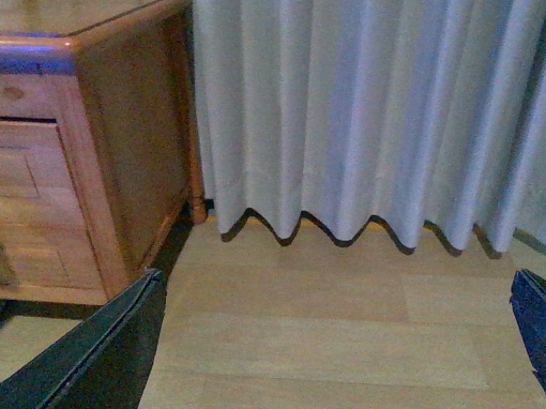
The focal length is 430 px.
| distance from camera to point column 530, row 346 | 9 centimetres |
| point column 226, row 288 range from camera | 86 centimetres |
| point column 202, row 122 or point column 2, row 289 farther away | point column 202, row 122 |
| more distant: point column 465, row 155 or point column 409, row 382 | point column 465, row 155 |
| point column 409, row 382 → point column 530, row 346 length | 66 centimetres |
